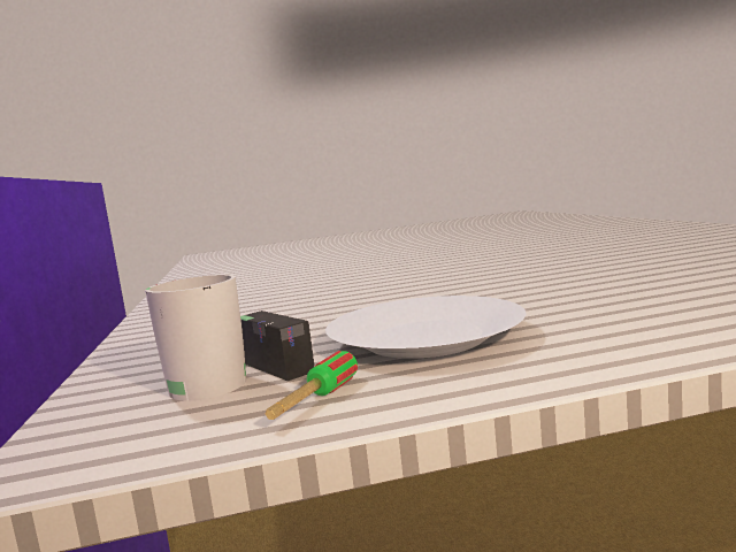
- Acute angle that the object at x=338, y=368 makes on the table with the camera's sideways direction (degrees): 62
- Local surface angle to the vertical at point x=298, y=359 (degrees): 0
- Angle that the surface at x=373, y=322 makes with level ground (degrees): 24
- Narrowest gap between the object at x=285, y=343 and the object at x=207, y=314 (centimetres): 1.2
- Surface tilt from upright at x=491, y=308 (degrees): 66
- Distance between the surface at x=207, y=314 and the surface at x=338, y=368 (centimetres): 10.6
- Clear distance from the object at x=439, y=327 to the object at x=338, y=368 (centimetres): 1.5
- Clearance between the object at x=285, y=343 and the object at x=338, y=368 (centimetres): 2.5
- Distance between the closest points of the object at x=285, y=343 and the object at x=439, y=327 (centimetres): 2.4
